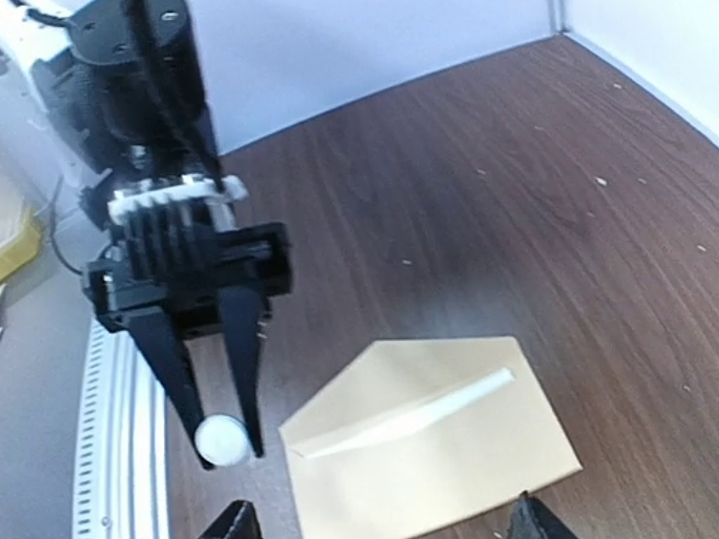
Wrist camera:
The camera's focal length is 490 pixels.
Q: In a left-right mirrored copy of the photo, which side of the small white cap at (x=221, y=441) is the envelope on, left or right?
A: left
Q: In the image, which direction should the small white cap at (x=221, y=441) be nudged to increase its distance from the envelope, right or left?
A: left
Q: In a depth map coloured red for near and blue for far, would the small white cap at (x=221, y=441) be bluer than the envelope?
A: no
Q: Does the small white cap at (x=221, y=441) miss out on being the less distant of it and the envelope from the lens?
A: no
